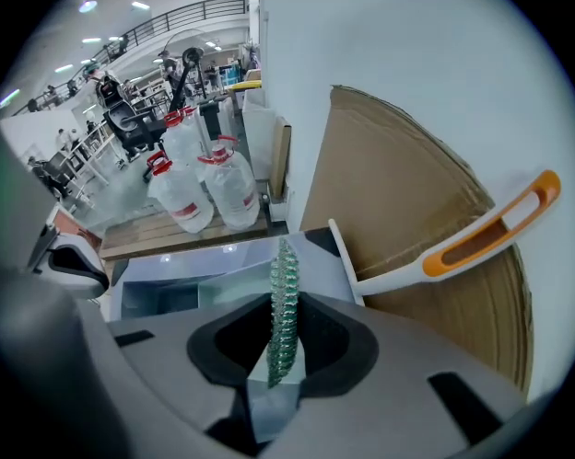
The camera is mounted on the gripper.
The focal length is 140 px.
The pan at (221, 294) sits 24.7 centimetres from the camera.
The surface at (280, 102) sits 64.8 centimetres from the camera.
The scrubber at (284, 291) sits 8.7 centimetres from the camera.
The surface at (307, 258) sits 23.1 centimetres from the camera.
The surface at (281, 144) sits 63.6 centimetres from the camera.
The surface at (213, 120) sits 69.9 centimetres from the camera.
